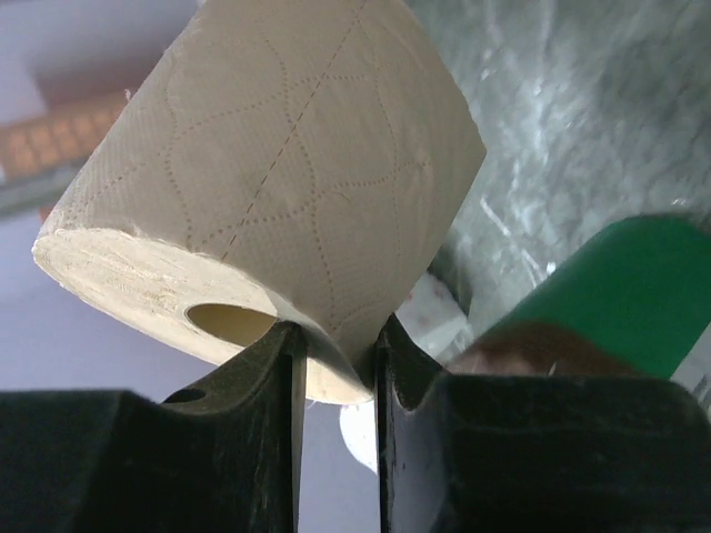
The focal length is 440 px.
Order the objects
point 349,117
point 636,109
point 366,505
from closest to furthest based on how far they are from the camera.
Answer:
point 349,117, point 636,109, point 366,505

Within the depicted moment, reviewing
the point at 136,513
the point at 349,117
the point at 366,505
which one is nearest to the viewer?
the point at 136,513

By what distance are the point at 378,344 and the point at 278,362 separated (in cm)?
3.6

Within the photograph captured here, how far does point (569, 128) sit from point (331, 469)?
620 mm

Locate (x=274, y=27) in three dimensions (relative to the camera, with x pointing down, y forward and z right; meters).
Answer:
(-0.058, 0.107, -0.022)

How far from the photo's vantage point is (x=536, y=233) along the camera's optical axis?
0.266 m

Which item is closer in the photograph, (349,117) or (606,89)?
(349,117)

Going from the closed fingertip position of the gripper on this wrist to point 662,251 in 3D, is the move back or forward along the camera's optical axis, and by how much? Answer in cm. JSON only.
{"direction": "forward", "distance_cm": 2.7}

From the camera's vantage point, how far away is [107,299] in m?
0.139

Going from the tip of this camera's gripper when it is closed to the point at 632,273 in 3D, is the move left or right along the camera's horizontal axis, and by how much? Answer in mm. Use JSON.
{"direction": "right", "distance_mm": 107}

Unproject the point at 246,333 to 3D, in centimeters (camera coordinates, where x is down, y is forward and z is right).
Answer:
(2.5, 15.3, -4.1)

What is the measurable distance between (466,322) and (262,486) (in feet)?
1.033

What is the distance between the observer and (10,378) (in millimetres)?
647

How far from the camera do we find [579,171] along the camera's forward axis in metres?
0.224

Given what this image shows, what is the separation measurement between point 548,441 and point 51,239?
0.114 m

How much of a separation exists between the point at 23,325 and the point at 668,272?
2.756 feet

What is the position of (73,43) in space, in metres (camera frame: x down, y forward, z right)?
(-0.231, 0.454, -0.305)

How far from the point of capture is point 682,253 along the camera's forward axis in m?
0.174

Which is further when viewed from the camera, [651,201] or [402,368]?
[651,201]

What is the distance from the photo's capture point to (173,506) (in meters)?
0.043

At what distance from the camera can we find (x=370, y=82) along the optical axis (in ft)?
0.372

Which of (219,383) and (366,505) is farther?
(366,505)

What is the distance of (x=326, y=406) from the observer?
0.716 metres

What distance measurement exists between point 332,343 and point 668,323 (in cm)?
11.8

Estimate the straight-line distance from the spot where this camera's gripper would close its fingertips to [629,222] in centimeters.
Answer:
14.5

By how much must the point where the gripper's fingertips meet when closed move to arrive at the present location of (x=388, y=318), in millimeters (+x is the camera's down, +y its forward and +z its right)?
(-1, -23, 10)

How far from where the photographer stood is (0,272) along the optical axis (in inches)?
25.40
